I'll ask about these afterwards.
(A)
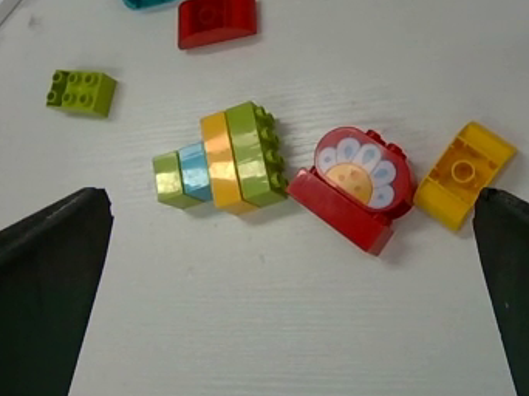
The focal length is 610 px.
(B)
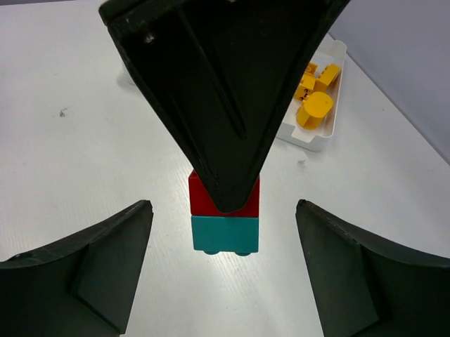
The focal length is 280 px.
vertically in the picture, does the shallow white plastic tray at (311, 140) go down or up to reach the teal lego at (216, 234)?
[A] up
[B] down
B
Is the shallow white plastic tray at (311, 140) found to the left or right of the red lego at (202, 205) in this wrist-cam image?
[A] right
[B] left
A
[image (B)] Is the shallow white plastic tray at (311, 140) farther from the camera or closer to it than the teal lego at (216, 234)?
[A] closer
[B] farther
B
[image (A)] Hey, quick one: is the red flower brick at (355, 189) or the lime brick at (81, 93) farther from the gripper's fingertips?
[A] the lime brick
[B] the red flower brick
A
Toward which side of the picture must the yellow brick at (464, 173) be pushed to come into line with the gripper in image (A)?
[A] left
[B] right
A
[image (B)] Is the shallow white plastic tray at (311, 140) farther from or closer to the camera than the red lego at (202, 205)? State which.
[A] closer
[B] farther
B
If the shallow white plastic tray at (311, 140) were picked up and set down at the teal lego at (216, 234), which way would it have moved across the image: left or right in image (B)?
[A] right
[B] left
B
